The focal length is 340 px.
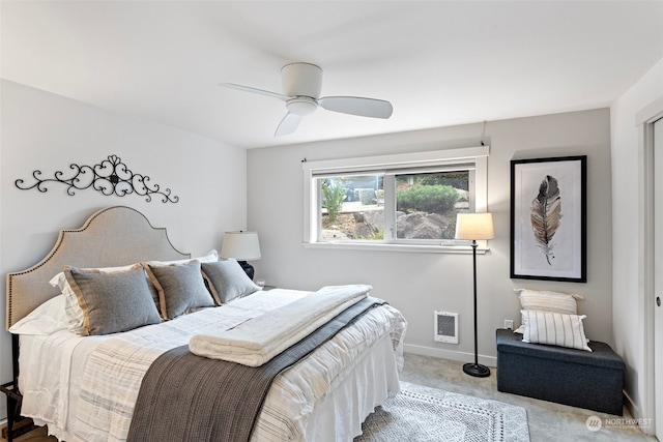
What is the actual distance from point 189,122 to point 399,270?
102 inches

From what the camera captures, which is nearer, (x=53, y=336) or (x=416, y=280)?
(x=53, y=336)

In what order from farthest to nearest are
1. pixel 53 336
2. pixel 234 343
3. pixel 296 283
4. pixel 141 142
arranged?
1. pixel 296 283
2. pixel 141 142
3. pixel 53 336
4. pixel 234 343

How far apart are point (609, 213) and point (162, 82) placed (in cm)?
362

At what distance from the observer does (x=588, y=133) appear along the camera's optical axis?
9.63 feet

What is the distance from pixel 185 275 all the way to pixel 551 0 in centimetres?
279

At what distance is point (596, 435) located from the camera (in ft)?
7.29

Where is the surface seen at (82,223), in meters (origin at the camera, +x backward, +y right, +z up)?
(-2.71, -1.96, -0.02)

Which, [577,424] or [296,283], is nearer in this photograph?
[577,424]

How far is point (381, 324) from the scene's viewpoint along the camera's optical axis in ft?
7.88

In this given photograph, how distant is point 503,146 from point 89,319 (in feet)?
11.6

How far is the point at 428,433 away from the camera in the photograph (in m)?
2.23

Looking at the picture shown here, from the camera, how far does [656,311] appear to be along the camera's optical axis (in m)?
2.21

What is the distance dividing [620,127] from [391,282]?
2.36m

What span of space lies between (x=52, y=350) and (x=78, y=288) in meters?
0.37

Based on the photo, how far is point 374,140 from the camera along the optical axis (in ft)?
12.5

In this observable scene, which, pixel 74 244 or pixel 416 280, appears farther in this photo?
pixel 416 280

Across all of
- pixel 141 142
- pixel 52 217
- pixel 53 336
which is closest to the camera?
pixel 53 336

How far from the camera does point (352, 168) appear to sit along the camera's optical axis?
3916mm

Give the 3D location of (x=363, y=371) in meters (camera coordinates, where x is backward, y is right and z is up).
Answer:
(-2.18, 0.20, -0.95)

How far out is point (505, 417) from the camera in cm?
239

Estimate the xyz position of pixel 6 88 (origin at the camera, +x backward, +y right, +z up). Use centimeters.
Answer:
(-229, -216, 88)

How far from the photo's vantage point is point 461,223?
310 cm
